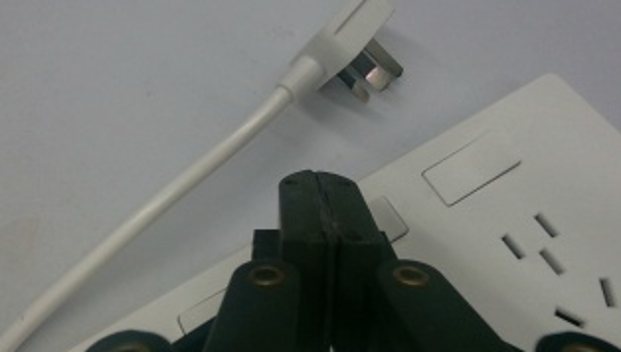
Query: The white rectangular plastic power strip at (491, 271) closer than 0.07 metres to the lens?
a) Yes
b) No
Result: b
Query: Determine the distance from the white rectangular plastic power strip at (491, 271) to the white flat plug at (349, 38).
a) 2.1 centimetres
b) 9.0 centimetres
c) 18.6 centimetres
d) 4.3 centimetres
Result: b
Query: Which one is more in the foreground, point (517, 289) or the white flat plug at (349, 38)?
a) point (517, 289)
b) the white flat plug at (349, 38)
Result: a
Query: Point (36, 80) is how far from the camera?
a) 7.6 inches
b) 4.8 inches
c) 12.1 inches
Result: a
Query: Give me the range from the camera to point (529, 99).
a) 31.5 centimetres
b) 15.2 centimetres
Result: b
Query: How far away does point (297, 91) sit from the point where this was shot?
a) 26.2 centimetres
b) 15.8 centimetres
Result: b
